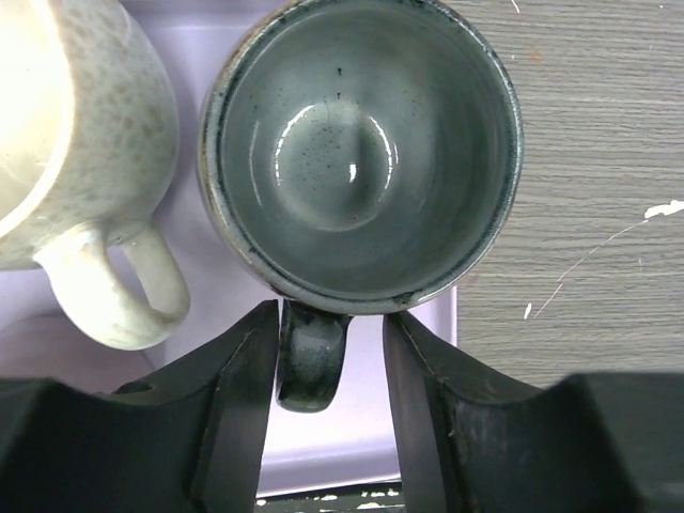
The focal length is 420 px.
<question>I need to know whether the grey-green cup at (361, 127) is less than 0.04 meters from the hand's fingertips.
(A) Yes
(B) No</question>
<answer>(B)</answer>
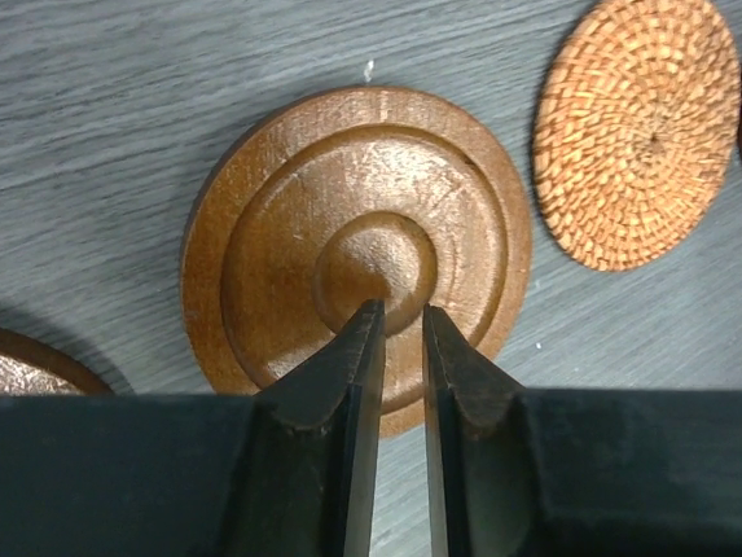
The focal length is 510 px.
<question>I need to know whether the ringed brown coaster at (639, 112) is less than 0.065 meters from the hand's fingertips.
(A) No
(B) Yes</question>
<answer>(A)</answer>
